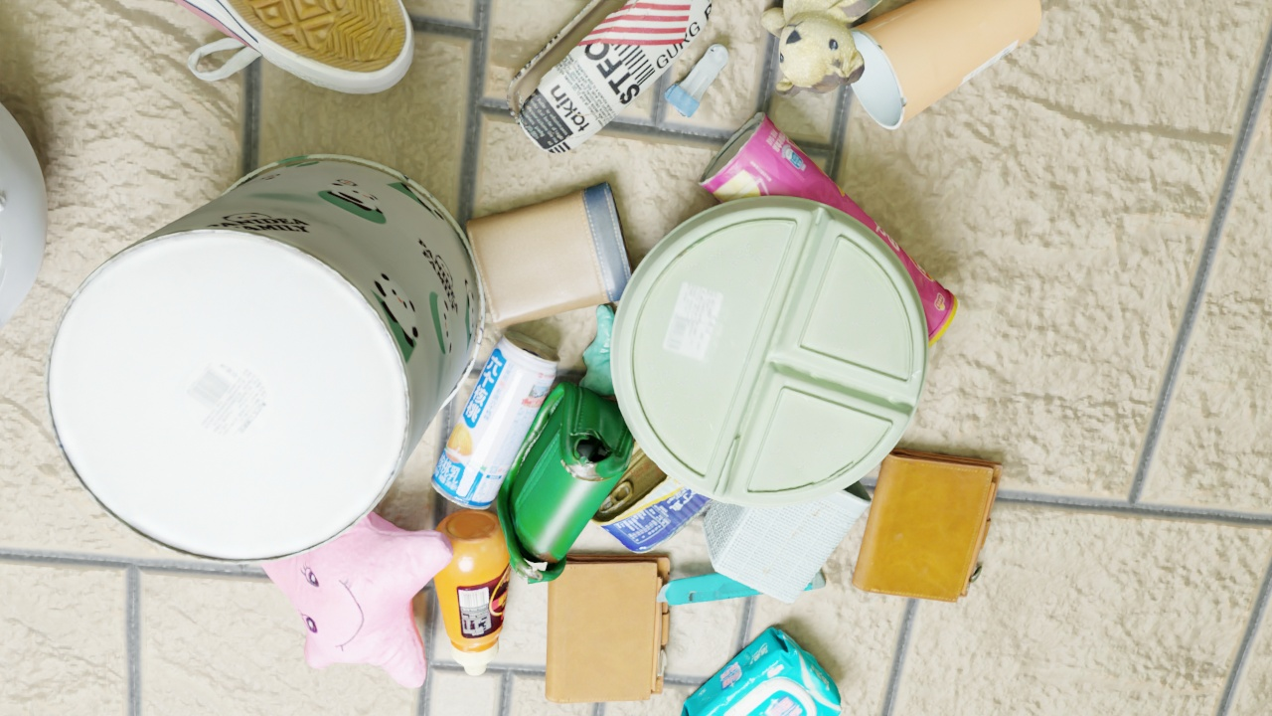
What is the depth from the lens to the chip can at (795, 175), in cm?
68.9
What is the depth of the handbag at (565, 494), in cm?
69.5
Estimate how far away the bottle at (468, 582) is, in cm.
75.5
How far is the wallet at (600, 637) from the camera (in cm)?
78.7
